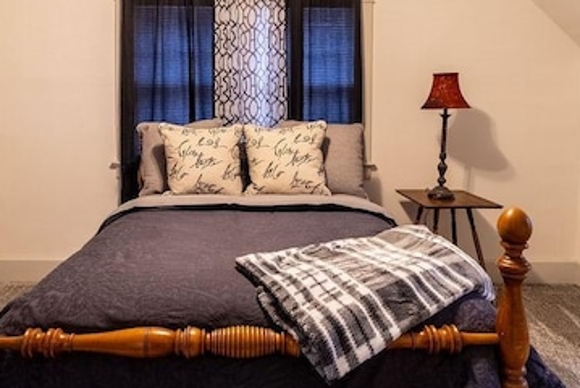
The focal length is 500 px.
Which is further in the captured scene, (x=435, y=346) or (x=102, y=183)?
(x=102, y=183)

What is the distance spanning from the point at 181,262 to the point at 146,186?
131 centimetres

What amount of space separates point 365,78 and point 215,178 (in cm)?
127

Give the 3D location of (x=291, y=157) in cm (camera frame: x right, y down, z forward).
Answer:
(0, -19, 258)

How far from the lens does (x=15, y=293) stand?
286 cm

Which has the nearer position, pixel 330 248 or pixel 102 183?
pixel 330 248

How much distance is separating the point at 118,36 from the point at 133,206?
1295mm

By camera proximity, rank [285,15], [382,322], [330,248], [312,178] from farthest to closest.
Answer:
1. [285,15]
2. [312,178]
3. [330,248]
4. [382,322]

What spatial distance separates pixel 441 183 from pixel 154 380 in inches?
90.8

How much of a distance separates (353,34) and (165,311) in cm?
243

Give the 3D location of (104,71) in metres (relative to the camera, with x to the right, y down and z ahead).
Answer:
(-1.18, -0.77, 2.99)

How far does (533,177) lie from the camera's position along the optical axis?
3.38 m

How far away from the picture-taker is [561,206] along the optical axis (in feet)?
11.2

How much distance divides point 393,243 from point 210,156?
4.14ft

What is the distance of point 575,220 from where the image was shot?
344cm

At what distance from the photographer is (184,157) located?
2.52m

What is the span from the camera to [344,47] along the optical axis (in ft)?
10.2

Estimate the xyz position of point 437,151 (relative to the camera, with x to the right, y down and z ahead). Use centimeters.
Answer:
(93, -29, 332)

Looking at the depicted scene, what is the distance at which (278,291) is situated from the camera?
1189 millimetres

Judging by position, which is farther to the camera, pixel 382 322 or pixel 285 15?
pixel 285 15

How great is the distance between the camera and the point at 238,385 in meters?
1.12

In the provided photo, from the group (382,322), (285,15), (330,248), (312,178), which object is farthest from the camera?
(285,15)

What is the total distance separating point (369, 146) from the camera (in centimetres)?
327
